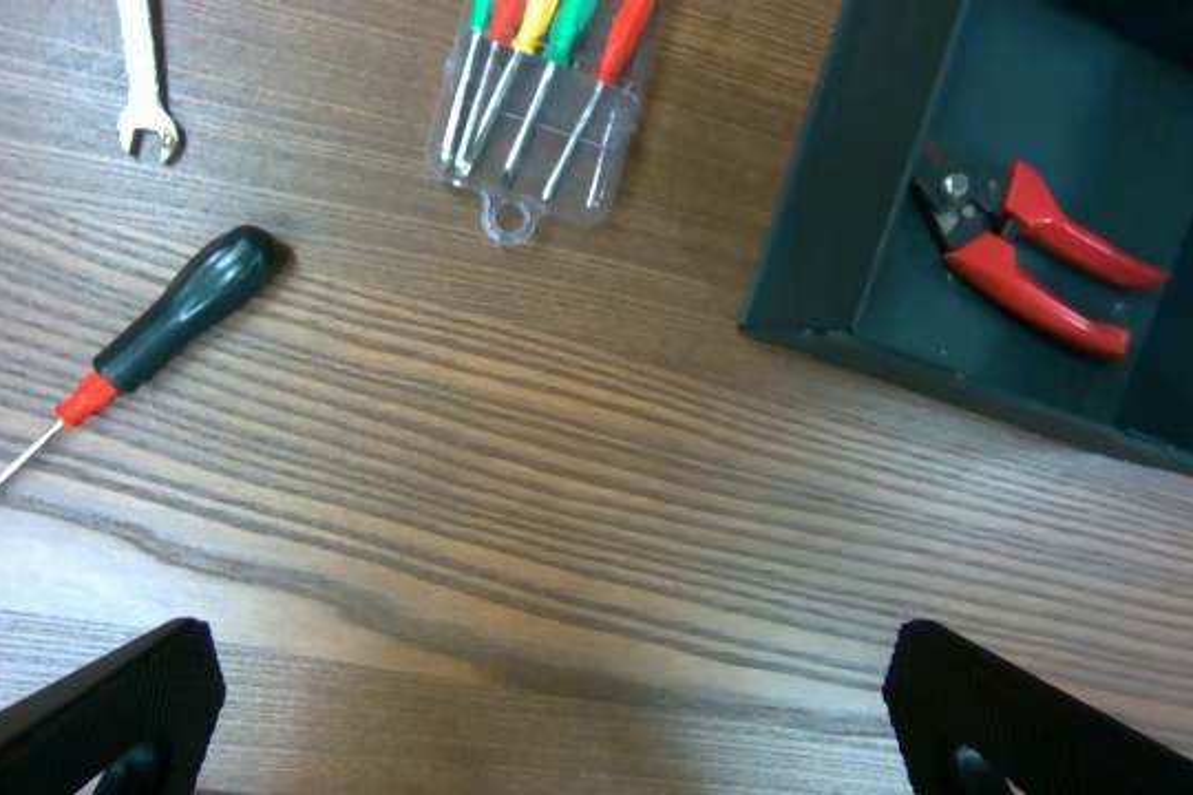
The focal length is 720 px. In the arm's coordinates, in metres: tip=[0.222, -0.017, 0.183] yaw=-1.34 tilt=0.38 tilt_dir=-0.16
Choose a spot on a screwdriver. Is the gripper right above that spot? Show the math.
Screwdriver: at (233, 266)
Where the gripper would land: (483, 429)
Gap right in the picture ≈ -0.089 m
Gap up in the picture ≈ 0.062 m
Picture right, in the arm's axes = (cos(yaw), sin(yaw)) = (cos(-1.34), sin(-1.34)) = (0.229, -0.973)
Picture up, in the arm's axes = (-sin(yaw), cos(yaw)) = (0.973, 0.229)
Move = gap right * picture right + gap up * picture up = -0.089 * (0.229, -0.973) + 0.062 * (0.973, 0.229) = (0.040, 0.101) m
Goal = tip + move = (0.222, -0.017) + (0.040, 0.101) = (0.262, 0.084) m
Distance to move = sqrt(0.040^2 + 0.101^2) = 0.109 m
Lined up (within 0.02 m)? 0.109 >= 0.02, so no
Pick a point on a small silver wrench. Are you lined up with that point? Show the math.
Small silver wrench: at (144, 118)
Where the gripper would land: (483, 429)
Gap right in the picture ≈ -0.121 m
Gap up in the picture ≈ 0.114 m
Picture right, in the arm's axes = (cos(yaw), sin(yaw)) = (cos(-1.34), sin(-1.34)) = (0.229, -0.973)
Picture up, in the arm's axes = (-sin(yaw), cos(yaw)) = (0.973, 0.229)
Move = gap right * picture right + gap up * picture up = -0.121 * (0.229, -0.973) + 0.114 * (0.973, 0.229) = (0.083, 0.144) m
Goal = tip + move = (0.222, -0.017) + (0.083, 0.144) = (0.305, 0.127) m
Distance to move = sqrt(0.083^2 + 0.144^2) = 0.166 m
Lined up (within 0.02 m)? 0.166 >= 0.02, so no
